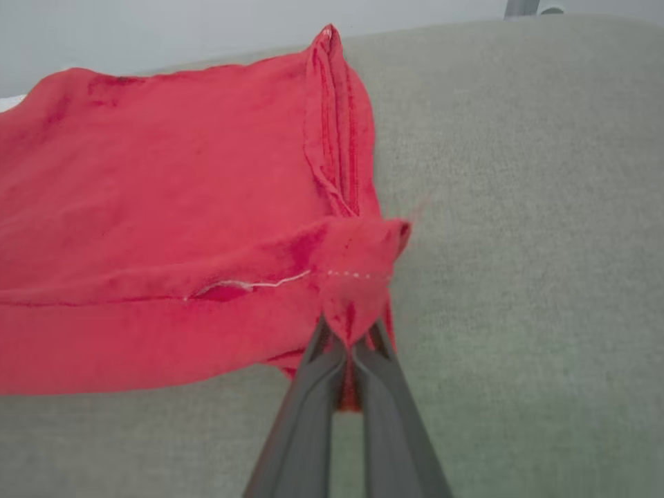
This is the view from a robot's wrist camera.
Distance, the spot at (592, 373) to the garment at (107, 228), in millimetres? 270 millimetres
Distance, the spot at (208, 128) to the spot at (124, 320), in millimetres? 145 millimetres
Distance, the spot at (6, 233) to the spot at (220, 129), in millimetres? 150 millimetres
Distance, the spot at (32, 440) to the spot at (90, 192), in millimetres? 147 millimetres
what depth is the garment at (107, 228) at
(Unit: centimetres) 21.0 centimetres
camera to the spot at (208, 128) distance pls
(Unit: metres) 0.249 metres
